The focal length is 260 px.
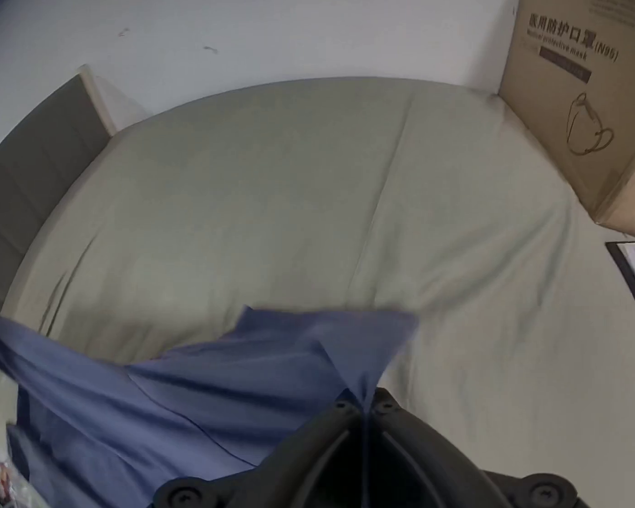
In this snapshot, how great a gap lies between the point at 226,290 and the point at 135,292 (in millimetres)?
147

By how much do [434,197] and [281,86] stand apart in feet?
2.05

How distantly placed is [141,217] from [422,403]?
48.3cm

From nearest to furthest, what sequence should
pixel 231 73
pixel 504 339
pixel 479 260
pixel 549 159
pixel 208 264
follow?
pixel 504 339 → pixel 479 260 → pixel 208 264 → pixel 549 159 → pixel 231 73

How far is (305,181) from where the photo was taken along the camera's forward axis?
35.9 centimetres

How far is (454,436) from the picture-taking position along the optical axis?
153mm

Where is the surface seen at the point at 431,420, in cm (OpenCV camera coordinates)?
(8.9, 13.5, 16.6)

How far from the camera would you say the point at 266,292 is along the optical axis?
0.26 m

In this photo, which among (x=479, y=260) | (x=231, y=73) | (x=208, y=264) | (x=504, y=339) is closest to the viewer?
(x=504, y=339)

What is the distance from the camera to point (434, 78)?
640mm

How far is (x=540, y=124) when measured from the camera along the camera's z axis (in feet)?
1.34

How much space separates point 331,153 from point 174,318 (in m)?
0.32

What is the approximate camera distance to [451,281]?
23.6 centimetres

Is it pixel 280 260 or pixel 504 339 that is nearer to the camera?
pixel 504 339

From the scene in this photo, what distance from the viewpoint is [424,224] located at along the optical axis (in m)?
0.28

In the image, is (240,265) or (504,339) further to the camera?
(240,265)

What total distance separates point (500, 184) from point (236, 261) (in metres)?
0.39

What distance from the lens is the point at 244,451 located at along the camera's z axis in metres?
0.17

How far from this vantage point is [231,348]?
22.4 centimetres

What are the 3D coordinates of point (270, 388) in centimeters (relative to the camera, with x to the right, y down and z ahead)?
(-4.3, 11.1, 19.6)

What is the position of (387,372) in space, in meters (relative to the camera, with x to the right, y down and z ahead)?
(0.056, 0.099, 0.195)

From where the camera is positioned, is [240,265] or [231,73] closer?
[240,265]

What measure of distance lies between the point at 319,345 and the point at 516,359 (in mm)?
188
